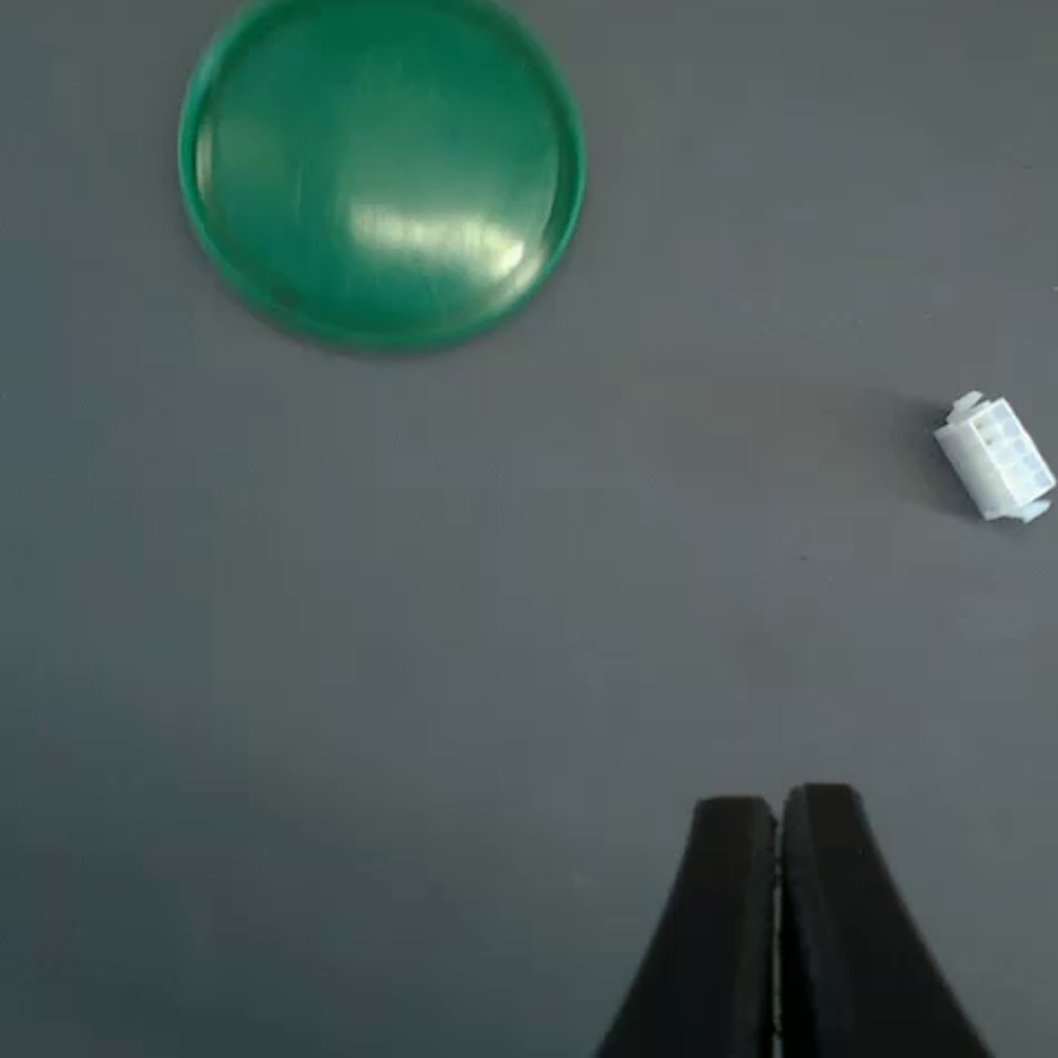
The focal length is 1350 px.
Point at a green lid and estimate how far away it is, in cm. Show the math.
Position in the image: (378, 163)
Endpoints: (178, 171), (585, 171)
Size in the image = 585 - 178 = 407 px
Physical size ≈ 8.8 cm
Distance from the camera = focal length * physical size / size in the image = 1350 * 8.8 / 407 = 29.2 cm
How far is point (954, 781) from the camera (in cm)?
31.0
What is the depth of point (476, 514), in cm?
30.3
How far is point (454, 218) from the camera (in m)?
0.30
